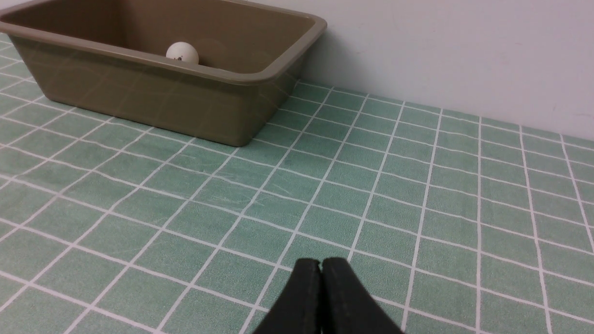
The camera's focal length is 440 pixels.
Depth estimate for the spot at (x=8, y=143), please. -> 0.429 m
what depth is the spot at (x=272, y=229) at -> 0.358 m
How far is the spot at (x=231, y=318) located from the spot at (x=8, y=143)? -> 0.301 m
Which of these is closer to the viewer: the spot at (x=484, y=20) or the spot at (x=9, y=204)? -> the spot at (x=9, y=204)
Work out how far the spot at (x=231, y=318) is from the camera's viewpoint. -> 0.285 m
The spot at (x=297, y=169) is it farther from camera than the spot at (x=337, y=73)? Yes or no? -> no
